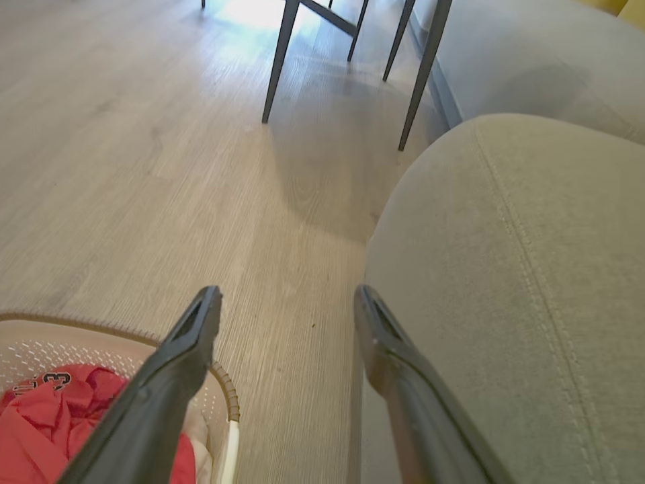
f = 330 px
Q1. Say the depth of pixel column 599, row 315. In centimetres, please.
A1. Its depth is about 19.9 cm.

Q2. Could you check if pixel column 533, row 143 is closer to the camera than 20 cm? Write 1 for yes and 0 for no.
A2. 0

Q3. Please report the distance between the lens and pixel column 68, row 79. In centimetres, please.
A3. It's 87.5 cm away.

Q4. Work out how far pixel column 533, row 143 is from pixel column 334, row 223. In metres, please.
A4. Somewhere around 0.427 m.

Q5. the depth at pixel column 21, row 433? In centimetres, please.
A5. The camera is 28.0 cm from pixel column 21, row 433.

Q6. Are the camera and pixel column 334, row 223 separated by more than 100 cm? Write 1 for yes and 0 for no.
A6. 0

